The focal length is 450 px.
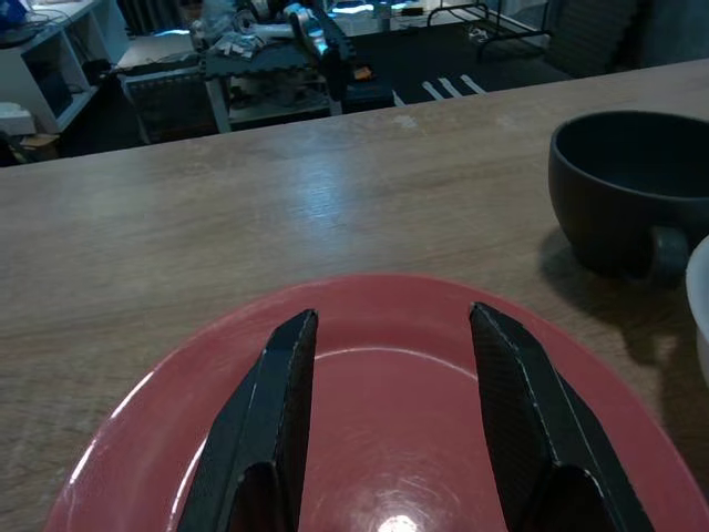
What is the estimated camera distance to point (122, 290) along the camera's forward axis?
0.263 metres

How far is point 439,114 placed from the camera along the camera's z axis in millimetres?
424

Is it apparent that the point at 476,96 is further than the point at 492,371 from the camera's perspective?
Yes

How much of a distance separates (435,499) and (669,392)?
109mm

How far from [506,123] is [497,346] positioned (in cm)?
35.6

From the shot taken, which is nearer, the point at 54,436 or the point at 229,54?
the point at 54,436

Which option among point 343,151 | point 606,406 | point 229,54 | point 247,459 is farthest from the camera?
point 229,54

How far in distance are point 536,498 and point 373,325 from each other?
14.9 centimetres

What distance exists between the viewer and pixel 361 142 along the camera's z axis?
392mm

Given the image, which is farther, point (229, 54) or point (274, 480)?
point (229, 54)

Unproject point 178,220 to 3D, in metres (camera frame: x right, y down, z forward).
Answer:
(-0.127, -0.032, 0.319)

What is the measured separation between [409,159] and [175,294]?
8.10 inches

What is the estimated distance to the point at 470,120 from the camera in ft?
1.351

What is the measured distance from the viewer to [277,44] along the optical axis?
151.0cm

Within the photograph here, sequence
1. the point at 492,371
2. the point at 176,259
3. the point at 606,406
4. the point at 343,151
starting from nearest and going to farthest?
the point at 492,371, the point at 606,406, the point at 176,259, the point at 343,151

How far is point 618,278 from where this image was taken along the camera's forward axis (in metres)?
0.240

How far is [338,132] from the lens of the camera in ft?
1.347

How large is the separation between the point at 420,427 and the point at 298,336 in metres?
0.110

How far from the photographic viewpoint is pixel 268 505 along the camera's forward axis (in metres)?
0.069

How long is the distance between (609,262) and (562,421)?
7.45 inches

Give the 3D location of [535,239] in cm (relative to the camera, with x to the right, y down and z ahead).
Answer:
(10.4, -1.6, 27.5)

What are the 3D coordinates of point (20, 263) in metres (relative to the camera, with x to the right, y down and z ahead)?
(-0.214, -0.002, 0.288)

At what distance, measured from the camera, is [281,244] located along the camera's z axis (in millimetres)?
290
